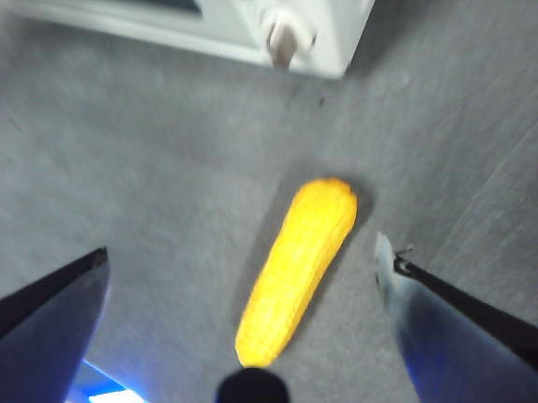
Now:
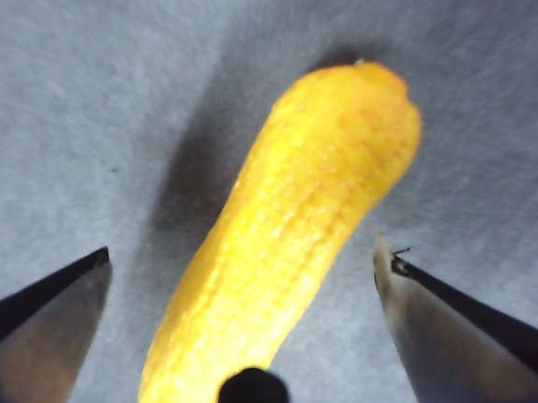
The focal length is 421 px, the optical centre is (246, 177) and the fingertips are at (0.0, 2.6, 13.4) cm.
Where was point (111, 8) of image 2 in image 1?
[232, 174]
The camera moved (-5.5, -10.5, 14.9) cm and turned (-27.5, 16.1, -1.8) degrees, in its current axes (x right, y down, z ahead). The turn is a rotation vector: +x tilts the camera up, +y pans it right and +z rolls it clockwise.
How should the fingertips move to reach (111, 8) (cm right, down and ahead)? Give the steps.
Match in image 1: (232, 174)
Lens distortion: small
With the camera's turn undone = (232, 174) rotated by (27.5, -16.1, 1.8) degrees = (100, -57)
Shift in y = -57 − 8 = -65 px
Pixels from centre = -57 − 177 = -234 px
Depth = (focal length × move down − pixels from centre × move ahead) / shift = (421 × (-10.5) − (-234) × 14.9) / (-65) = (-4420.5 − (-3486.6)) / (-65) = -933.9 / (-65) = 14.4 cm
Right of the camera = (x − centre x) × depth / focal length = (111 − 246) × 14.4 / 421 = -4.6 cm
Down from the camera = (y − centre y) × depth / focal length = (8 − 177) × 14.4 / 421 = -5.8 cm
From the fingertips = (right, down, depth) − fingertips = (-4.6, -5.8, 14.4) − (0.0, 2.6, 13.4) = (-4.6, -8.4, 1.0) cm
Between the fingers? no
